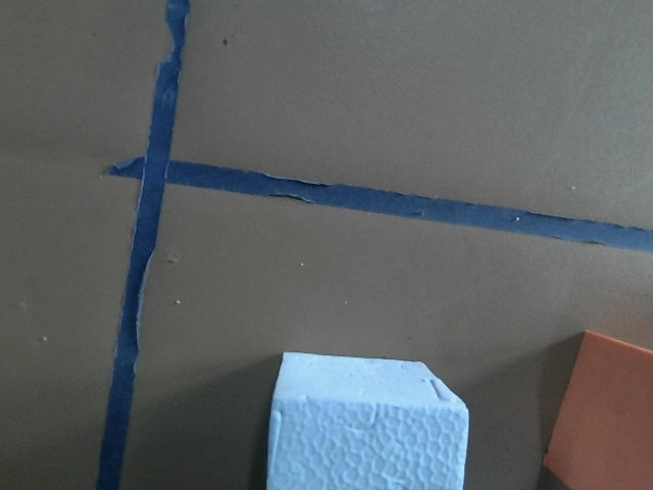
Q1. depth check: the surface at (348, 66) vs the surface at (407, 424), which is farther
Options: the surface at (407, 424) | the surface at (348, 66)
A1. the surface at (348, 66)

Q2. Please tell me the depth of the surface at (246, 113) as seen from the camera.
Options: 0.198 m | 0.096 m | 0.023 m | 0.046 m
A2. 0.198 m

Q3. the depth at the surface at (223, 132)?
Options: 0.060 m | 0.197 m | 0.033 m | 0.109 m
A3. 0.197 m

